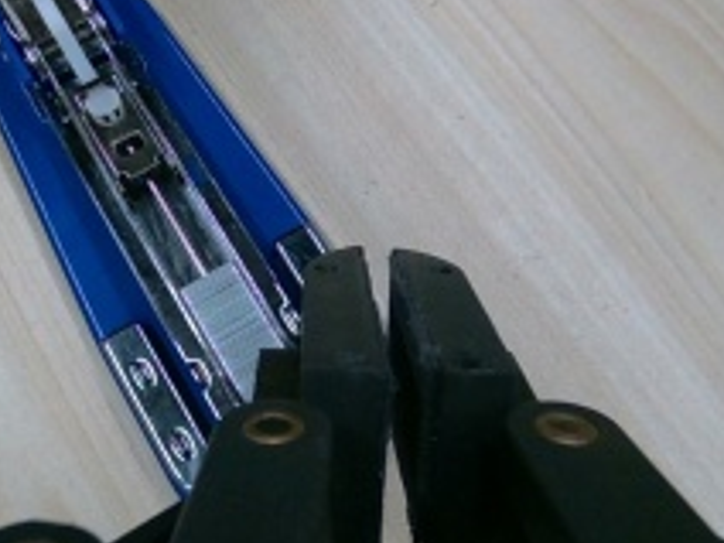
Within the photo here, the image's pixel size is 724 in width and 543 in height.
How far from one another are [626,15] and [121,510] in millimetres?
185

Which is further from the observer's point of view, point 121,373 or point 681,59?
point 681,59

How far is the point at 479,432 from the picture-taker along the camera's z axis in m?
0.08

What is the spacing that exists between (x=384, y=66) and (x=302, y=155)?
3.4 cm

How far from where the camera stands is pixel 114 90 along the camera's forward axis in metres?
0.16

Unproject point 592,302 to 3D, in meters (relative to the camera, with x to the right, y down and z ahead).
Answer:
(0.056, 0.007, 0.186)

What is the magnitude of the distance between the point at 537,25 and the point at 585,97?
25 mm

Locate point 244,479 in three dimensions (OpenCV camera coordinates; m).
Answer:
(-0.010, 0.018, 0.063)

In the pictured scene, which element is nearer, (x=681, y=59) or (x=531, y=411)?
(x=531, y=411)

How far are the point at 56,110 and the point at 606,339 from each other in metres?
0.14

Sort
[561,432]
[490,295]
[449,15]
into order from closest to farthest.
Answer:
[561,432], [490,295], [449,15]

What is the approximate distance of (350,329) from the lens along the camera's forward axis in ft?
0.28

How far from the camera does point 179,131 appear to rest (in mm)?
164

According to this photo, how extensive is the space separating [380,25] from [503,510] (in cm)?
15.9

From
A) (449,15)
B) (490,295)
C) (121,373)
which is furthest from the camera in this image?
(449,15)

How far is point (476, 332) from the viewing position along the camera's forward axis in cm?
8.2

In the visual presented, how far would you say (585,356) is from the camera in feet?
0.60

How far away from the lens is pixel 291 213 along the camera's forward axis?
176 mm

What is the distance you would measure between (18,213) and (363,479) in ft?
0.46

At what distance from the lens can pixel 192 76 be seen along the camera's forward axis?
0.19 meters

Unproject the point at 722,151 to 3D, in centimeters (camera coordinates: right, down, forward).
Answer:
(9.4, -3.1, 20.0)

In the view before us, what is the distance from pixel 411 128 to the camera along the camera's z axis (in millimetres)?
196

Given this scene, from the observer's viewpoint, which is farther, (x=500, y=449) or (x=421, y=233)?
(x=421, y=233)
